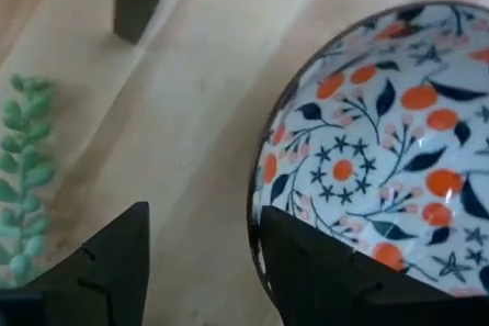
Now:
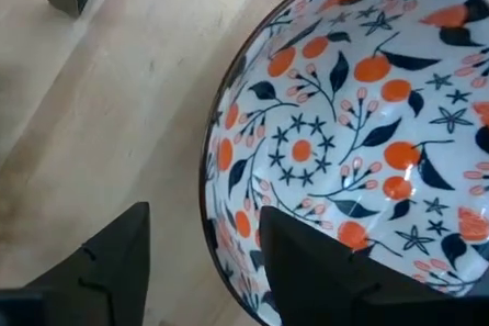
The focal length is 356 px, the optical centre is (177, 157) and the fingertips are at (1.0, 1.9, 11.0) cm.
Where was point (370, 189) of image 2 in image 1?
[409, 213]
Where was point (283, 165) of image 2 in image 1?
[323, 182]
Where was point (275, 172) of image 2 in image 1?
[316, 189]
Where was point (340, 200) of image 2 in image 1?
[377, 221]
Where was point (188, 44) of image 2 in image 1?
[235, 66]
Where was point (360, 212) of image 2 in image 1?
[397, 234]
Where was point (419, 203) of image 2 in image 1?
[459, 231]
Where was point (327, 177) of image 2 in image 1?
[366, 197]
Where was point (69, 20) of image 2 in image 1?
[129, 45]
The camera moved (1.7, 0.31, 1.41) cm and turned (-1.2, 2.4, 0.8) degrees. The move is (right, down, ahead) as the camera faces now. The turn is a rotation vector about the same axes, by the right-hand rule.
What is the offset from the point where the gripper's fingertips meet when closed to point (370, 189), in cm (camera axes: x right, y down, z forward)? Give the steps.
Same point in image 1: (409, 213)
Lens distortion: small, but the shift is too small to rely on once the turn is undone
Depth by eye ≈ 17.0 cm
Right of the camera = (x - centre x) × depth / focal length = (370 - 177) × 17.0 / 356 = 9.2 cm
Down from the camera = (y - centre y) × depth / focal length = (189 - 157) × 17.0 / 356 = 1.5 cm
From the fingertips = (right, down, depth) - fingertips = (9.2, 1.5, 17.0) - (1.0, 1.9, 11.0) = (8.2, -0.4, 6.0) cm
If I closed now, would that point be between the fingertips? no
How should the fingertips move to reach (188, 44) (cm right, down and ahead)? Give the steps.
Same point in image 1: (235, 66)
Lens distortion: small
Without the rotation = (235, 66) rotated by (1.2, -2.4, -0.8) degrees = (219, 58)
Disparity in x = 219 - 188 = 31 px
Pixels from centre = 219 - 177 = 42 px
Depth = (focal length × move right - pixels from centre × move ahead) / disparity = (356 × 1.7 - 42 × 1.41) / 31 = (605.2 - 59.22) / 31 = 545.98 / 31 = 17.6 cm
Right of the camera = (x - centre x) × depth / focal length = (188 - 177) × 17.6 / 356 = 0.5 cm
Down from the camera = (y - centre y) × depth / focal length = (44 - 157) × 17.6 / 356 = -5.6 cm
From the fingertips = (right, down, depth) - fingertips = (0.5, -5.6, 17.6) - (1.0, 1.9, 11.0) = (-0.5, -7.5, 6.6) cm
If I closed now, would that point be between the fingertips? no
